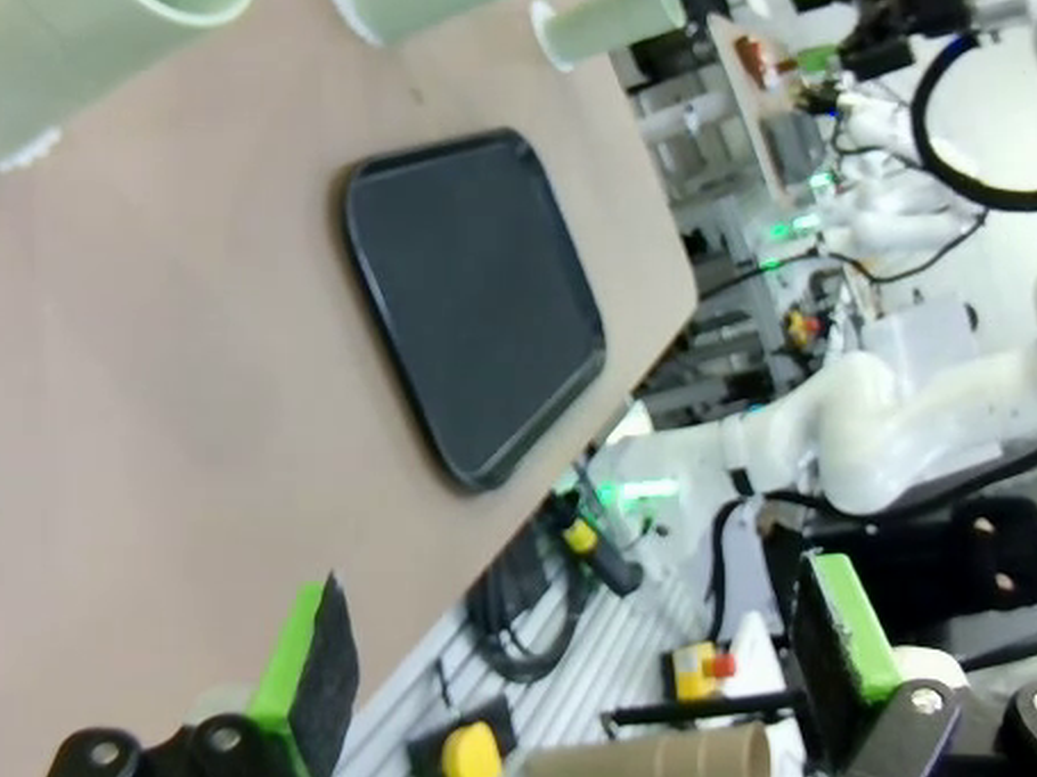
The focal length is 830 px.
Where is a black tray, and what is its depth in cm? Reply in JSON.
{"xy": [461, 249], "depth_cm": 68.9}
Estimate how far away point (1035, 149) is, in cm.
415.9
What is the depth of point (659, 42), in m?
3.02
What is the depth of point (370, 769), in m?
0.62
